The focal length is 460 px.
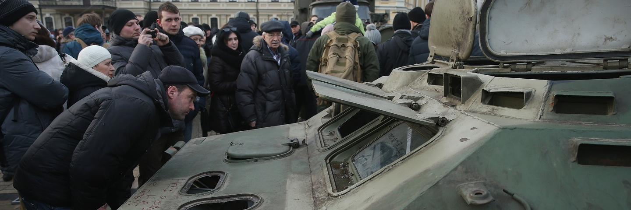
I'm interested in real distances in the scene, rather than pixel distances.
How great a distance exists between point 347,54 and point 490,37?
259 cm

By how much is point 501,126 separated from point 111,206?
2562 millimetres

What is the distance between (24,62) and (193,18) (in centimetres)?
4448

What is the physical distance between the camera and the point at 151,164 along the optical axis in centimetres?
412

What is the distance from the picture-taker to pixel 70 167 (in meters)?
2.51

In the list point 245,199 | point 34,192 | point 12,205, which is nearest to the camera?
point 245,199

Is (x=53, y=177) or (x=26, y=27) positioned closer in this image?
(x=53, y=177)

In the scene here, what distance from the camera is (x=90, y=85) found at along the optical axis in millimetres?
3500

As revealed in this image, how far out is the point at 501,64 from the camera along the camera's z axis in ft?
8.56

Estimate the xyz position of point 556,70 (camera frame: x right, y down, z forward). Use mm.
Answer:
(1289, -186, 2438)

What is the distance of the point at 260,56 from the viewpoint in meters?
5.08

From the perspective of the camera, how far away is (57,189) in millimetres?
2656

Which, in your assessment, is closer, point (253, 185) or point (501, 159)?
point (501, 159)

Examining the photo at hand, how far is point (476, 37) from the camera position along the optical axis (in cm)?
396

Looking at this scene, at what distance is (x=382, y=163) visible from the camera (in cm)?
260

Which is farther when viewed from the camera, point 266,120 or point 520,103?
point 266,120

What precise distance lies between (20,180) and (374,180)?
6.93 feet

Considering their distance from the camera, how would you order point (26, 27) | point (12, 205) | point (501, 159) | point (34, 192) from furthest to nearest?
1. point (12, 205)
2. point (26, 27)
3. point (34, 192)
4. point (501, 159)

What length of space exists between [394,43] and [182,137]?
3.19 metres

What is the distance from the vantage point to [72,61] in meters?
3.54

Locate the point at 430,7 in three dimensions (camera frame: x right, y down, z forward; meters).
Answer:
(1.58, -1.35, 6.30)

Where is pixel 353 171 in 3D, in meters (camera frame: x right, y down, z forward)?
(0.21, 0.37, 2.55)

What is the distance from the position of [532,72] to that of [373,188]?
3.78ft
